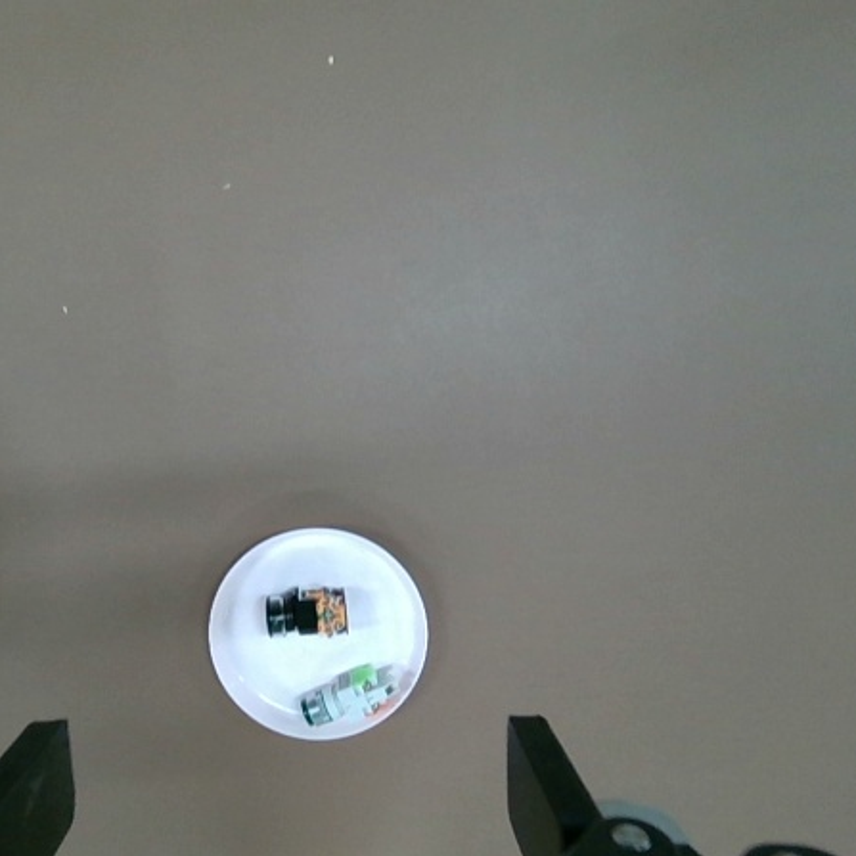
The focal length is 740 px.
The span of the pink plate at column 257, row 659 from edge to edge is 18.5 cm.
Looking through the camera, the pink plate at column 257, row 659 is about 64.0 cm away.
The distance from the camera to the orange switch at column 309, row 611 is 60.8 cm.
